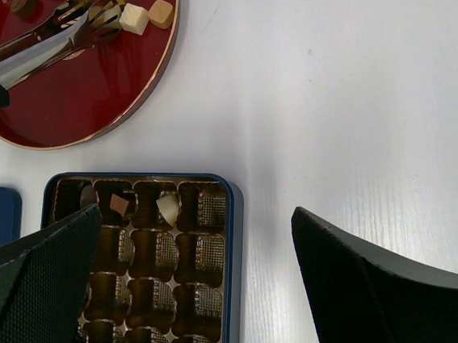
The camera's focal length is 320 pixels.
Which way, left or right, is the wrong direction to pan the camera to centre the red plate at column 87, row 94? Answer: right
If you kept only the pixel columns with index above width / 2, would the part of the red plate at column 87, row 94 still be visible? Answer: no
